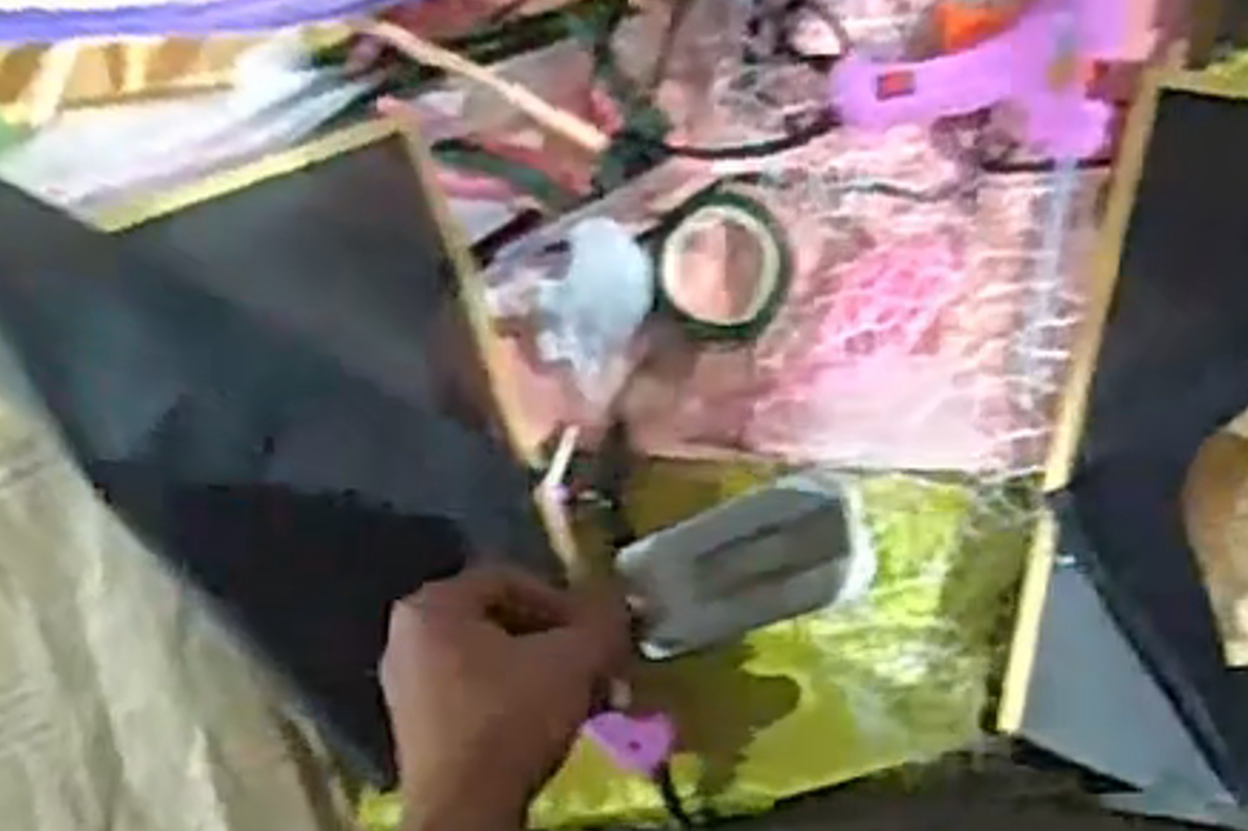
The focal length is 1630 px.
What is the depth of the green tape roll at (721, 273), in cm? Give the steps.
Edges: (721, 183), (721, 342)
True size ~ 6.8 cm
Size in pixels = 342 - 183 = 159 px
Distance = focal length * true size / size in pixels = 1630 * 6.8 / 159 = 69.7 cm
